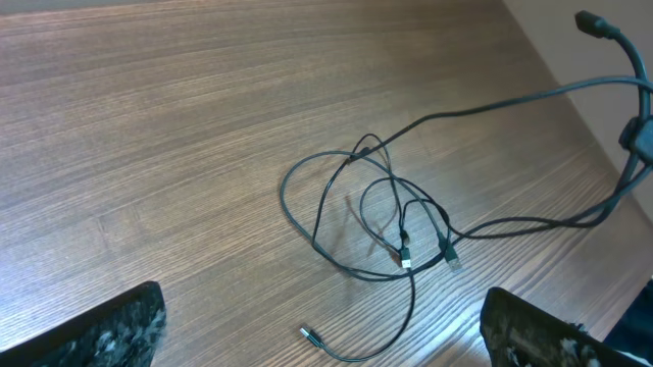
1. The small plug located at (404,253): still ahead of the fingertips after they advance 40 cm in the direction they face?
no
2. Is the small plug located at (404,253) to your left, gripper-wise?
no
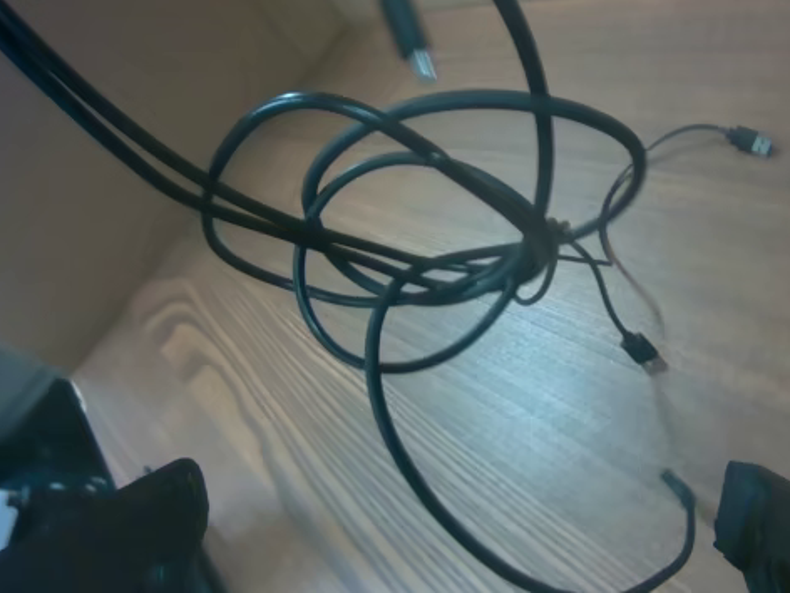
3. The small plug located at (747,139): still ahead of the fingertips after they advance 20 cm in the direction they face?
yes
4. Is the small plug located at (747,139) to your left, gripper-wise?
no
